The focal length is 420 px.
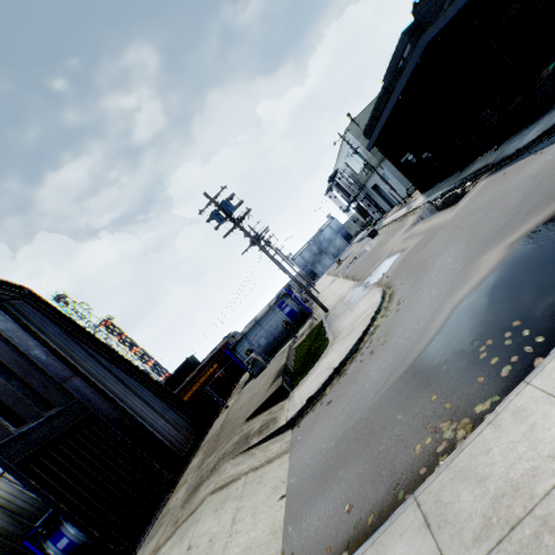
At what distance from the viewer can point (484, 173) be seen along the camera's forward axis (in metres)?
18.9

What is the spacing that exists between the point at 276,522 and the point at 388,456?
2.92m

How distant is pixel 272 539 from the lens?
23.8 feet

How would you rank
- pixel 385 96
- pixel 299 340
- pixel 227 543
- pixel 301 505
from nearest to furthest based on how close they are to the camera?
pixel 301 505, pixel 227 543, pixel 299 340, pixel 385 96

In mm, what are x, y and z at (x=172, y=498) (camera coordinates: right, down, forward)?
(-3670, 7955, 15249)

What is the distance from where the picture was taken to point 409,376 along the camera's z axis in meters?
7.96

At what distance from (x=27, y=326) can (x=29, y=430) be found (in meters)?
6.06

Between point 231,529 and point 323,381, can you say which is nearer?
point 231,529

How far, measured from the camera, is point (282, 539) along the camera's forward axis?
7.05 m

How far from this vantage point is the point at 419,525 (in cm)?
413

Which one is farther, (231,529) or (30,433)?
(30,433)

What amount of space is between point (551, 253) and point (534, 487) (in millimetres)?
5015

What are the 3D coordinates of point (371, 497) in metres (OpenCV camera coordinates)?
(1.36, 3.16, 5.73)

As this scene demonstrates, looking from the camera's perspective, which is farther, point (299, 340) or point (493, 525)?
point (299, 340)

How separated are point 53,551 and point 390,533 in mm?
21289

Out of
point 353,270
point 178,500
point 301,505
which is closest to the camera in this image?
point 301,505

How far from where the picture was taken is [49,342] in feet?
64.3

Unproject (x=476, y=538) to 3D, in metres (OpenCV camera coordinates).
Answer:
(1.77, 2.31, 3.39)

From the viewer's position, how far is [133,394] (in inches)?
819

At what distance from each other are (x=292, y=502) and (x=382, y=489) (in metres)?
2.95

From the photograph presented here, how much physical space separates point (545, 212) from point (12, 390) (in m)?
16.9

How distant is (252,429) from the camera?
46.1 ft

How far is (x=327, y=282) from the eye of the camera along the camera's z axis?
45891 millimetres
